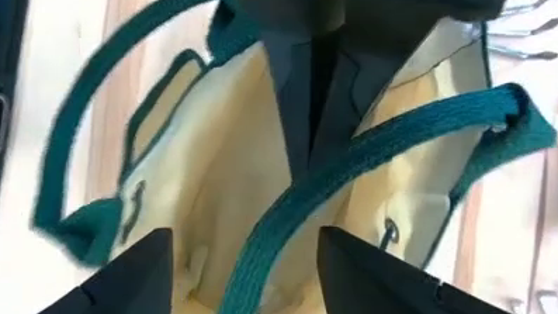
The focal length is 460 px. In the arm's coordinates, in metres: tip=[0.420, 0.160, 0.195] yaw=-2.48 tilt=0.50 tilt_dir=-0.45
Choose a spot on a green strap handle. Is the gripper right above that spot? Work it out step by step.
Green strap handle: pixel (328, 190)
Spot straight below the gripper: (264, 245)
Error right in the picture ≈ 0.017 m
Error up in the picture ≈ 0.014 m
Picture right, in the arm's axes = (cos(yaw), sin(yaw)) = (cos(-2.48), sin(-2.48)) = (-0.789, -0.614)
Picture up, in the arm's axes = (-sin(yaw), cos(yaw)) = (0.614, -0.789)
Move = error right * picture right + error up * picture up = 0.017 * (-0.789, -0.614) + 0.014 * (0.614, -0.789) = (-0.005, -0.021) m
Goal = tip + move = (0.420, 0.160) + (-0.005, -0.021) = (0.415, 0.139) m
Length of the move = sqrt((-0.005)^2 + (-0.021)^2) = 0.022 m
Lined up (within 0.02 m)? 0.022 >= 0.02, so no
